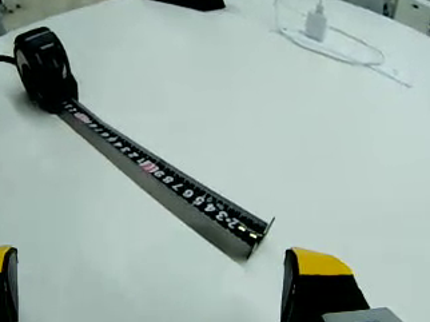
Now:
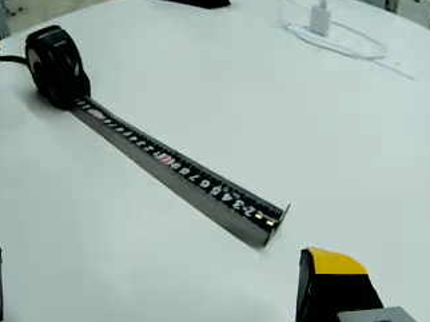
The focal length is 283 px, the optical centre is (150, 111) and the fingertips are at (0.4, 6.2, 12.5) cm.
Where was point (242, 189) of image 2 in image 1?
[226, 200]
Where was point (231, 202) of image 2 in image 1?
[214, 213]
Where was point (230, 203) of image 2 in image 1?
[213, 214]
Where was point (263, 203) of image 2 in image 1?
[247, 216]
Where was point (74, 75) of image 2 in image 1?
[61, 78]
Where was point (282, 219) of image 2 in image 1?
[266, 232]
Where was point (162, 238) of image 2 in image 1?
[144, 247]
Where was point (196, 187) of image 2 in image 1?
[179, 197]
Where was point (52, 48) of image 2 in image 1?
[39, 51]
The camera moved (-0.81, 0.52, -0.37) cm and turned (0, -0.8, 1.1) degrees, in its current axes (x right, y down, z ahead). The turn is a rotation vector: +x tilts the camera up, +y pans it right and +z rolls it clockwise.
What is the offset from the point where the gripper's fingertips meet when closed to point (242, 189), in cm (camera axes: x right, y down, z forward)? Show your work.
Same point in image 1: (226, 200)
Lens distortion: too large to triangulate
Depth by eye ≈ 18.3 cm
Right of the camera ≈ 6.3 cm
Down from the camera ≈ 5.4 cm
From the fingertips = (right, down, depth) - fingertips = (6.3, 5.4, 18.3) - (0.4, 6.2, 12.5) = (5.9, -0.8, 5.8) cm
Would the fingertips close on that exact spot? no
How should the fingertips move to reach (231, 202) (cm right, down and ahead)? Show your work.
Same point in image 1: (214, 213)
Lens distortion: too large to triangulate
Depth by eye ≈ 17.6 cm
Right of the camera ≈ 5.4 cm
Down from the camera ≈ 6.1 cm
From the fingertips = (right, down, depth) - fingertips = (5.4, 6.1, 17.6) - (0.4, 6.2, 12.5) = (5.0, -0.1, 5.1) cm
Would the fingertips close on that exact spot? no
